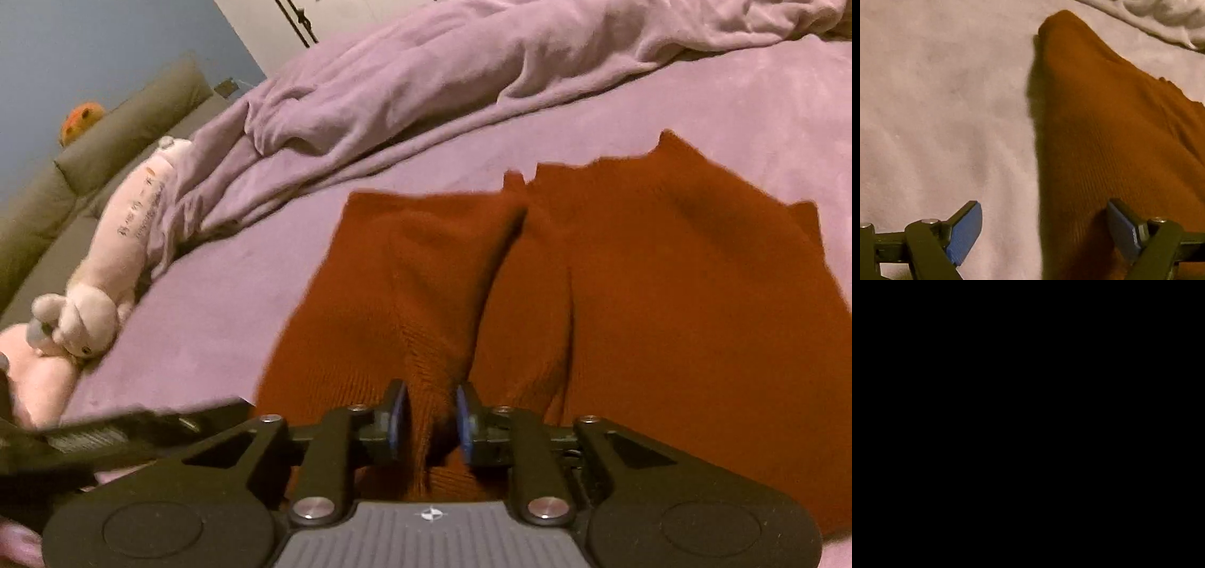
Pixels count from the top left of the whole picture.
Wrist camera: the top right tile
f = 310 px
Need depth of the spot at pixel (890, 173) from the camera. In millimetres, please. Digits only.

169

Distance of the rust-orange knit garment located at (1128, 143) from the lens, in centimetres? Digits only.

19.1

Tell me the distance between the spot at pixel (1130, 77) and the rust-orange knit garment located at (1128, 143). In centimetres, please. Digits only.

8.6

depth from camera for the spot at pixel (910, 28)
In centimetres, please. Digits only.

25.2

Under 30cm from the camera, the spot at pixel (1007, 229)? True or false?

True

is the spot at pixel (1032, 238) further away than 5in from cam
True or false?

True

